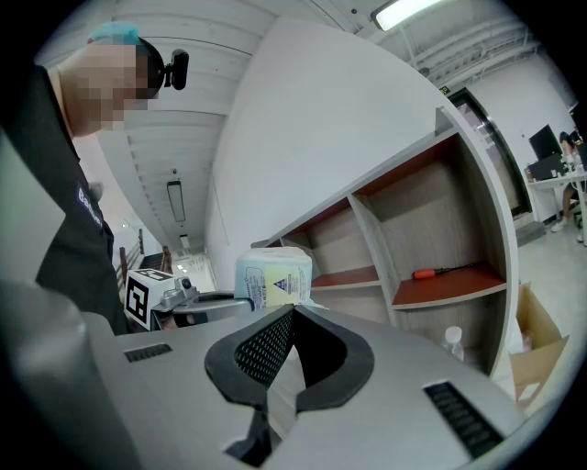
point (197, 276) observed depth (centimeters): 400.0
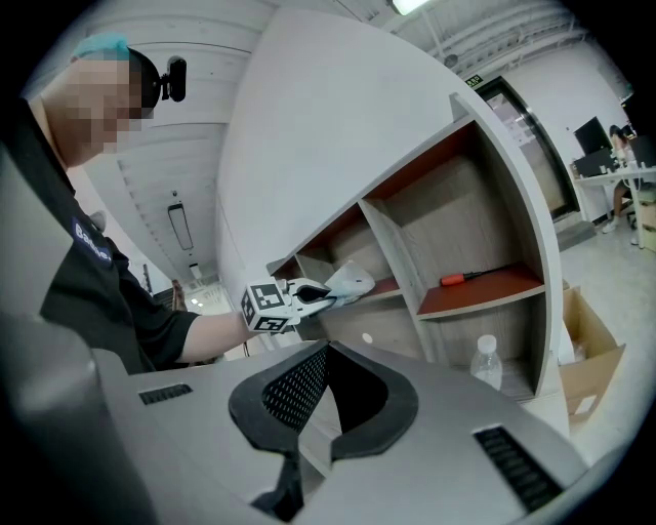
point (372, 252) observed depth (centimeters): 47.8
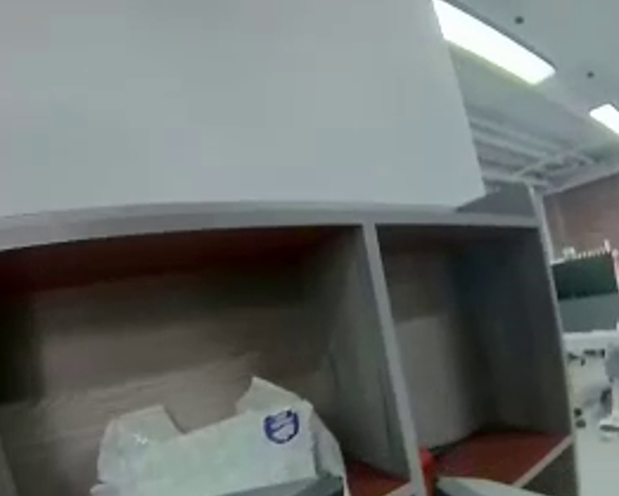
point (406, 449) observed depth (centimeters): 23.3
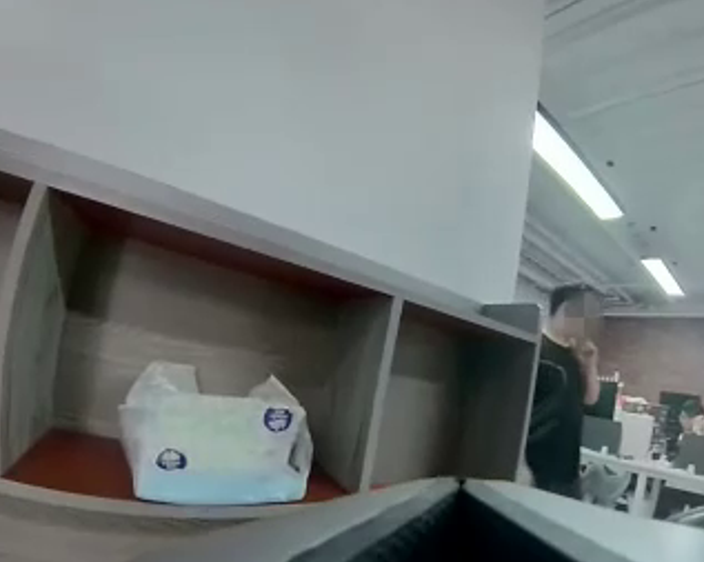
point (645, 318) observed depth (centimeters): 408.6
